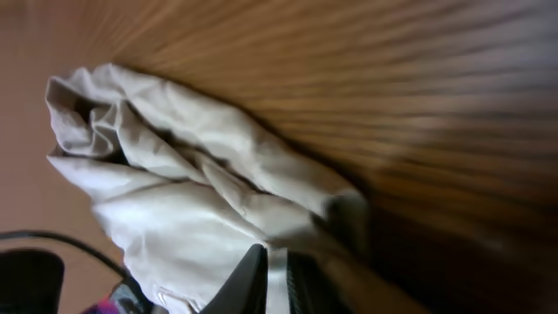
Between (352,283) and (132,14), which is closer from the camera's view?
(352,283)

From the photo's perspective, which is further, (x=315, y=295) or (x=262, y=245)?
(x=262, y=245)

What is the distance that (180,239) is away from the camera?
0.133 metres

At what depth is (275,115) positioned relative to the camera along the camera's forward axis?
0.295 feet

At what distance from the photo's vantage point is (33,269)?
0.201 m

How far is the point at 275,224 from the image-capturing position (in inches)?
3.55

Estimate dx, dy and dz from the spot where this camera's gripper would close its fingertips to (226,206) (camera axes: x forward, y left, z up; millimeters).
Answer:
(15, 19, 15)

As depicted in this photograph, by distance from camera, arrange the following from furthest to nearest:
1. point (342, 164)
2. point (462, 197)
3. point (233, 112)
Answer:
point (233, 112) > point (342, 164) > point (462, 197)

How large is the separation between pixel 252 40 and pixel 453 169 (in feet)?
0.207

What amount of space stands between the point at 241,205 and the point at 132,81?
0.101 meters

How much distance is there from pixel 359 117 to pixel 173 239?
0.111 m

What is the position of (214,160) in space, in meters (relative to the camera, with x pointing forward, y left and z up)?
(0.119, 0.026, -0.002)

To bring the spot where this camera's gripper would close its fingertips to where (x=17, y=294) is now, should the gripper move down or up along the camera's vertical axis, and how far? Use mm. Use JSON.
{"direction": "down", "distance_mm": 56}

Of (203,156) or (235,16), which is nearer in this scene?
(235,16)

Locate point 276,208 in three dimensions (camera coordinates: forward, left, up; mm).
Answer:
(90, 0, -17)

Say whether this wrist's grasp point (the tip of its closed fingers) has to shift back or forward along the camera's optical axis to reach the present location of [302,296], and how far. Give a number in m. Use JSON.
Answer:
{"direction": "back", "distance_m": 0.032}

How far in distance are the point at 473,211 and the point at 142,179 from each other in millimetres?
144

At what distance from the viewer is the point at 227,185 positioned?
0.107 m

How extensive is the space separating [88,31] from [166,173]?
17.5 cm

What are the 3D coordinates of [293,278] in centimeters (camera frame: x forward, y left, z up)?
(7.3, -0.4, -3.2)

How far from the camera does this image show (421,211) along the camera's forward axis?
0.064 m

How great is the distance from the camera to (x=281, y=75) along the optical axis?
8.1 centimetres

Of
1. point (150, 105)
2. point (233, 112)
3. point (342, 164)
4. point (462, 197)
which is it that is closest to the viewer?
point (462, 197)

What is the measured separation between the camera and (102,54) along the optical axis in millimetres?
223

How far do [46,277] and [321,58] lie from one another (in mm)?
246

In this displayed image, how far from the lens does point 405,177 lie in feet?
0.209

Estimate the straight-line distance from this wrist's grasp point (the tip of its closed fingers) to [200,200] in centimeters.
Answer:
4.2
